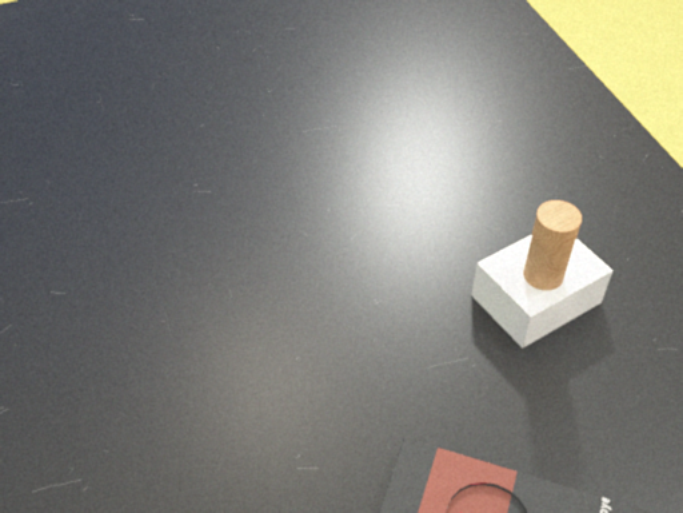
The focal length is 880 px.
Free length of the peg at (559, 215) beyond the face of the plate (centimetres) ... 6
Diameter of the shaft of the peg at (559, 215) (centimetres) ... 3
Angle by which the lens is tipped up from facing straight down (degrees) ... 42
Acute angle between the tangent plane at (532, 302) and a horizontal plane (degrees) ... 0
